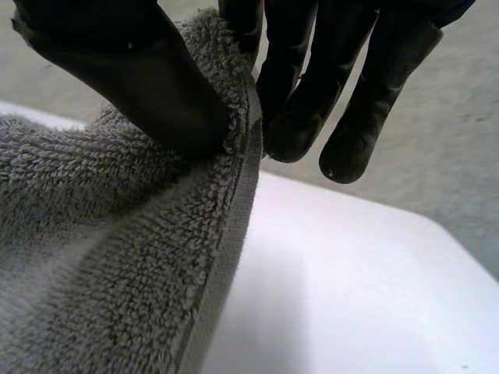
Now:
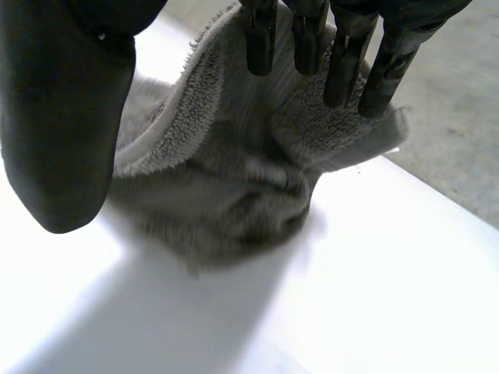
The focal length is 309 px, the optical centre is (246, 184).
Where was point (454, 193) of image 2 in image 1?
[364, 192]
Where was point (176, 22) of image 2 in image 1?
[41, 110]
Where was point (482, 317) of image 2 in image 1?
[421, 318]
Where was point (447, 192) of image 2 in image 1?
[357, 193]
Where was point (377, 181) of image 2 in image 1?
[290, 210]
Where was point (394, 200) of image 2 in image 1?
[310, 224]
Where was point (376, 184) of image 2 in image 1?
[289, 213]
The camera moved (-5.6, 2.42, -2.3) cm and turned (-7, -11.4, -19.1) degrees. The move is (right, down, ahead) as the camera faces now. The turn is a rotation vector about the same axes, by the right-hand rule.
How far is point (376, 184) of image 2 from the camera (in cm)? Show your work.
In image 1: (289, 213)
Lens distortion: small
Without the rotation = (289, 213) rotated by (7, 11.4, 19.1) degrees = (346, 200)
Disparity in x = 346 − 376 = -30 px
Pixels from centre = 346 − 246 = 100 px
Depth = (focal length × move right − pixels from centre × move ahead) / disparity = (309 × (-5.6) − 100 × (-2.3)) / (-30) = (-1730.4 − (-230)) / (-30) = -1500.4 / (-30) = 50.0 cm
